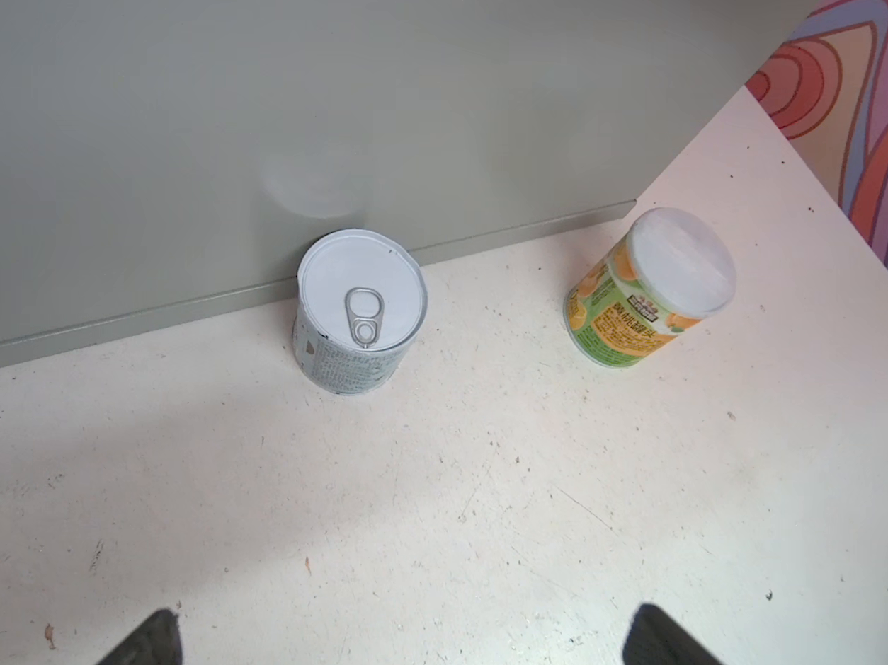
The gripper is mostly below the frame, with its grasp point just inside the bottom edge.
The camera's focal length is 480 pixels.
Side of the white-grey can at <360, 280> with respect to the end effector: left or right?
left
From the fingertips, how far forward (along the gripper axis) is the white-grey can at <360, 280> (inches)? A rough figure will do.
8
